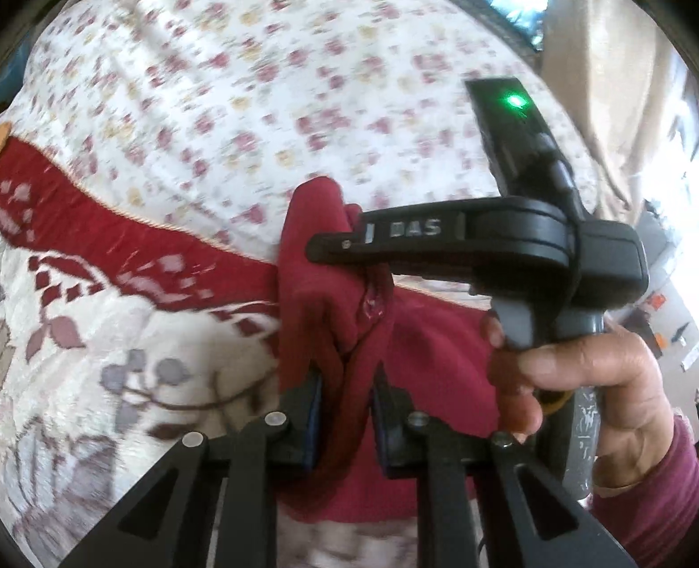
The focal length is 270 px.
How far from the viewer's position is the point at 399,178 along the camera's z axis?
0.372 meters

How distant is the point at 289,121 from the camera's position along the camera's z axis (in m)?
0.319

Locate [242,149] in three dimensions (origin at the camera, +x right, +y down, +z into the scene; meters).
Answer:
(-0.139, -0.178, 0.308)

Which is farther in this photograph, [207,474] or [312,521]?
[312,521]

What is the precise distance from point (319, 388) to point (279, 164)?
0.305 metres

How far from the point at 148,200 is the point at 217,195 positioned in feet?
0.320

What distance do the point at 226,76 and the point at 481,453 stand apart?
18.25 inches

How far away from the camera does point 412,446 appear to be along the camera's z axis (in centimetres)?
7.0

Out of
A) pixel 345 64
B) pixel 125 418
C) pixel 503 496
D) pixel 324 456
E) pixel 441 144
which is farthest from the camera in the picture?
pixel 441 144

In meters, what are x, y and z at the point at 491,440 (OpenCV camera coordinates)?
(0.044, 0.047, 0.066)

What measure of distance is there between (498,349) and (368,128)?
0.347 meters

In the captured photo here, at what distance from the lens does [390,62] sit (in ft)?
1.040

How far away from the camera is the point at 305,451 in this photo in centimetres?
6.8

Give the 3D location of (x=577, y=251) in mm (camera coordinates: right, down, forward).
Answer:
(73, -11, 65)

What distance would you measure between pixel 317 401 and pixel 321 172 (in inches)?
12.16

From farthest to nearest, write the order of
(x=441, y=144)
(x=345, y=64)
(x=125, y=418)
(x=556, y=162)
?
(x=441, y=144) > (x=345, y=64) > (x=125, y=418) > (x=556, y=162)

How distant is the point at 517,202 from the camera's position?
0.232ft

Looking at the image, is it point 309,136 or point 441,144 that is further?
point 441,144

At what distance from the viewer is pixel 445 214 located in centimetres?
8.7

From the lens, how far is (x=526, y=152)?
0.267 ft

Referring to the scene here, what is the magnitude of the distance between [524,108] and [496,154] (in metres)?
0.030

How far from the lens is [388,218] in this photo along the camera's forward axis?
10.4 centimetres
